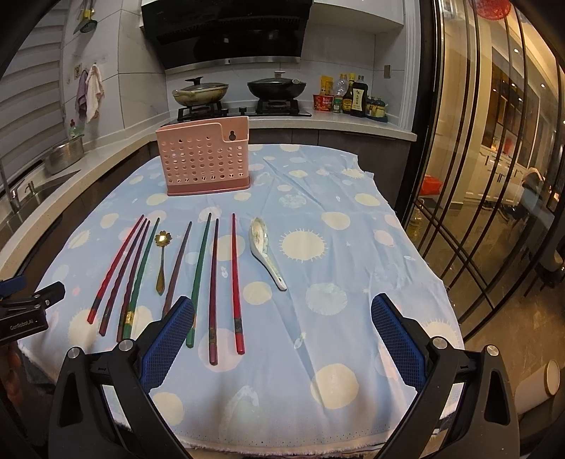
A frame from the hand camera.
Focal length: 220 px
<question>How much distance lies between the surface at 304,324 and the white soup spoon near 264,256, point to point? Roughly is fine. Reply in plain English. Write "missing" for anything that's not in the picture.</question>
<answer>They're about 11 cm apart.</answer>
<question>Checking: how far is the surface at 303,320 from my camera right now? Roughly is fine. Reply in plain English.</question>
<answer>Its depth is about 22 cm.</answer>
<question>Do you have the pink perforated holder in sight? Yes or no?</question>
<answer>yes</answer>
